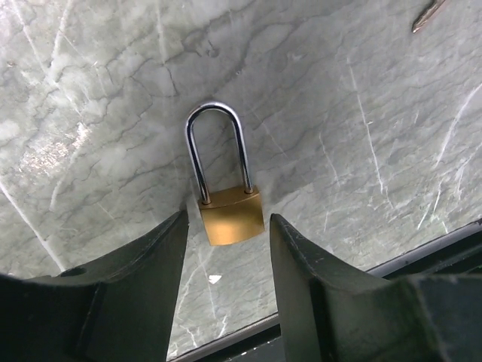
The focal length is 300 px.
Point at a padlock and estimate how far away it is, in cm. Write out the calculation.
Pixel: (231, 211)
Edge pixels: (196, 179), (248, 165)
Apparent size = √((248 − 196)² + (179 − 165)²) = 54 px
Real size ≈ 2.5 cm
Distance from the camera = focal length × real size ÷ apparent size = 300 × 2.5 ÷ 54 = 13.9 cm
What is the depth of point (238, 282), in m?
0.197
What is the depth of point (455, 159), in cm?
17.2
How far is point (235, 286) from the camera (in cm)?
19.9
